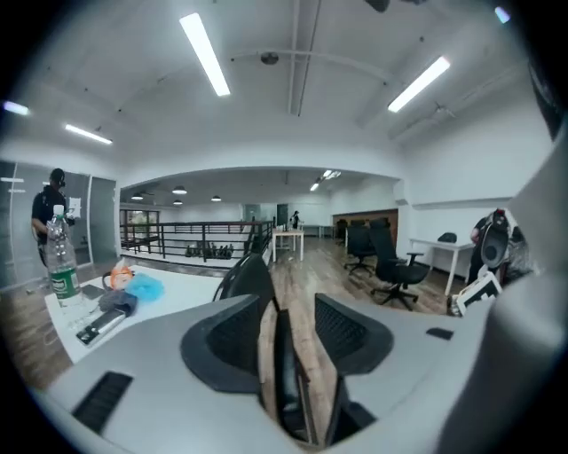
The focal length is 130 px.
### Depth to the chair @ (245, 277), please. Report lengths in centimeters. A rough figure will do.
26 cm.

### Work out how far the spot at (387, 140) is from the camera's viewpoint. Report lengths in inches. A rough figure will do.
103 in.

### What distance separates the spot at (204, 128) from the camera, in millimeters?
2475 mm.

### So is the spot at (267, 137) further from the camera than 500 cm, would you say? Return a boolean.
False

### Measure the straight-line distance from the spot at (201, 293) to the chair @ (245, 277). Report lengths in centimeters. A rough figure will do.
36 cm.

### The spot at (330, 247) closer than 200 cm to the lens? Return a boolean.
False

